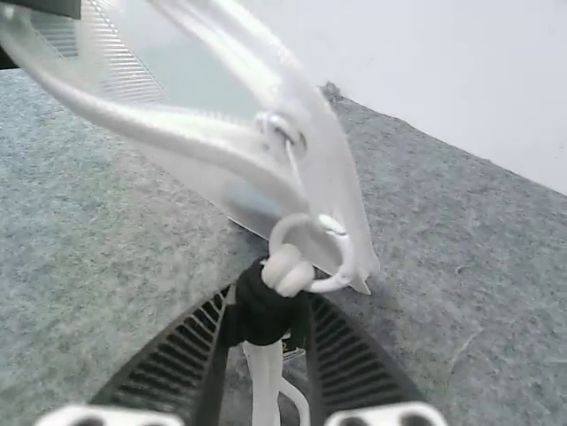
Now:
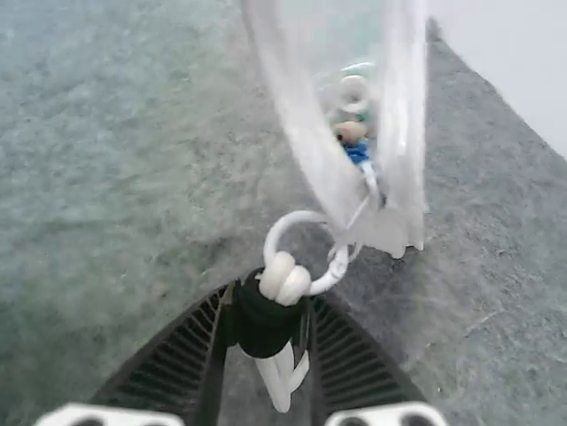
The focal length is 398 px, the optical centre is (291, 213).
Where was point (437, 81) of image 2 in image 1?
[348, 132]
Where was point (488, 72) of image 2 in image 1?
[393, 109]
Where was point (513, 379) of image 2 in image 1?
[520, 402]
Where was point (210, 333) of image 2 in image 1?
on the gripper
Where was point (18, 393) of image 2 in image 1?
out of view
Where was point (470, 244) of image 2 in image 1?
[427, 272]
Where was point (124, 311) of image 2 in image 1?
out of view
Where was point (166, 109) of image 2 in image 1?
[85, 244]
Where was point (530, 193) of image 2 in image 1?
[470, 203]
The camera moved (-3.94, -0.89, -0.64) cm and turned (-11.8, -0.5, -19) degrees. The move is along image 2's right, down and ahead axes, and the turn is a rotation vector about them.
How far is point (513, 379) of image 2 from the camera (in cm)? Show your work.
Match in image 1: (520, 402)
Lens distortion: small
With the camera's turn undone = (520, 402) rotated by (11.8, 0.5, 19) degrees = (449, 369)
Parallax in x = 449 - 513 = -64 px
Pixels from centre = 449 - 291 = 158 px
Depth = (focal length * move right - pixels from centre * move ahead) / parallax = (398 * (-3.94) - 158 * (-0.64)) / (-64) = (-1568.12 - (-101.12)) / (-64) = -1467 / (-64) = 22.9 cm
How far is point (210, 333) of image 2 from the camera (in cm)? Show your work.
Match in image 1: it moves with the camera, so can't triangulate
Estimated depth ≈ 10.5 cm
